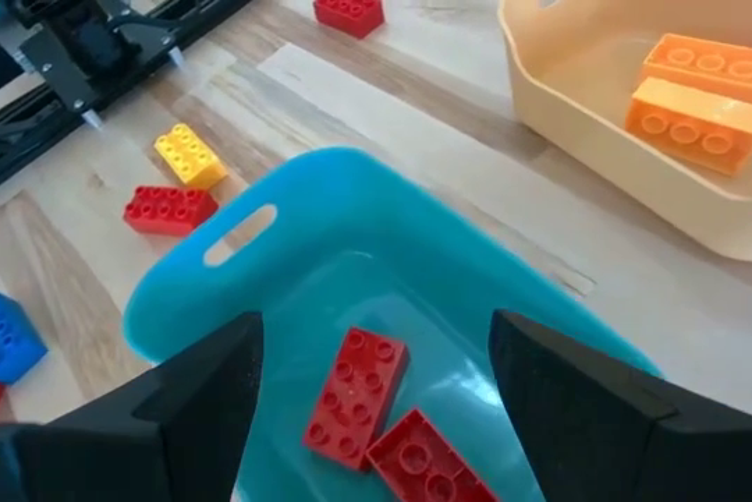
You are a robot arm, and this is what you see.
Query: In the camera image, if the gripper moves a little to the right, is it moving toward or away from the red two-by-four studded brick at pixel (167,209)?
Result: away from
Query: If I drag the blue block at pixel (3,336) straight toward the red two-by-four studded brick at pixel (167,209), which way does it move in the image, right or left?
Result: right
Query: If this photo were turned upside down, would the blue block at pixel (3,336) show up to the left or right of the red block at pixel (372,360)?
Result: right
